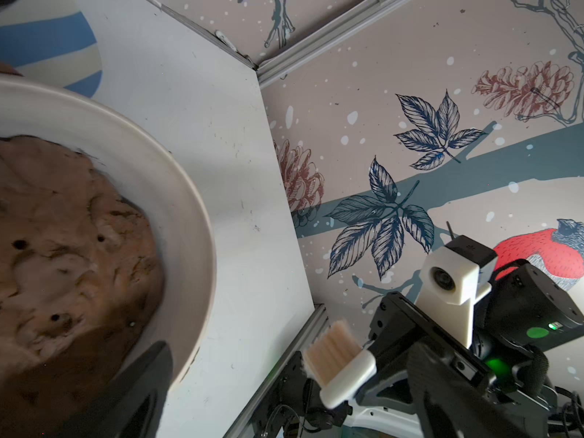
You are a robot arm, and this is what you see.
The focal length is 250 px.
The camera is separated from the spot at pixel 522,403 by 252 mm.
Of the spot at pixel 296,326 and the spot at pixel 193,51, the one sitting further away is the spot at pixel 296,326.
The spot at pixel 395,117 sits 654 mm from the camera.
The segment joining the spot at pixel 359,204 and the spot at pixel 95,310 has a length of 652 mm.
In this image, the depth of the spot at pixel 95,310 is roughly 192 mm.
